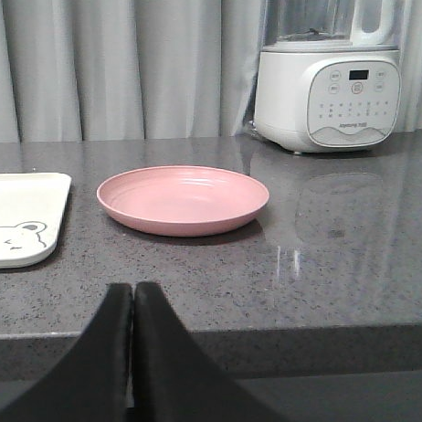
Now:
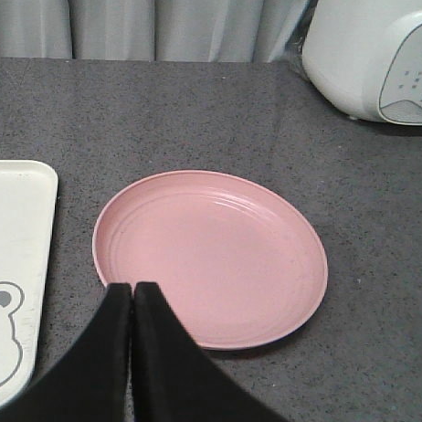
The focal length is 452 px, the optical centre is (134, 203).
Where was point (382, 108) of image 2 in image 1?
[311, 134]
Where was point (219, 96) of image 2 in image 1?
[194, 150]
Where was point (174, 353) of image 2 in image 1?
on the gripper
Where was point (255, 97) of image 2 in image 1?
[222, 149]
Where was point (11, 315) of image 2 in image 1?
[37, 233]
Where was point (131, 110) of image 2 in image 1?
[127, 158]
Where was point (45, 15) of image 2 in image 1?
[61, 109]
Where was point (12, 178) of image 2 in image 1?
[37, 183]
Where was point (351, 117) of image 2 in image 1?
[295, 152]
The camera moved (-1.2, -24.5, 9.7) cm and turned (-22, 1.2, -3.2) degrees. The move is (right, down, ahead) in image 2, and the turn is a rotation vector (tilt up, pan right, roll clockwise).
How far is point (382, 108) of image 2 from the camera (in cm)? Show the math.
Match in image 1: (311, 134)
Lens distortion: small
Corrected for the turn = (311, 134) rotated by (22, -1.2, 3.2) degrees = (334, -51)
Parallax in y = -51 − 108 = -159 px
Pixels from centre = -51 − 203 = -254 px
Depth = (focal length × move down − pixels from centre × move ahead) ÷ parallax = (452 × (-24.5) − (-254) × 9.7) ÷ (-159) = (-11074 − (-2463.8)) ÷ (-159) = -8610.2 ÷ (-159) = 54.2 cm
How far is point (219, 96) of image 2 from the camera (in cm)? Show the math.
Match in image 1: (194, 150)
Lens distortion: small
Corrected for the turn = (194, 150) rotated by (22, -1.2, 3.2) degrees = (200, -40)
Parallax in y = -40 − 96 = -136 px
Pixels from centre = -40 − 203 = -243 px
Depth = (focal length × move down − pixels from centre × move ahead) ÷ parallax = (452 × (-24.5) − (-243) × 9.7) ÷ (-136) = (-11074 − (-2357.1)) ÷ (-136) = -8716.9 ÷ (-136) = 64.1 cm
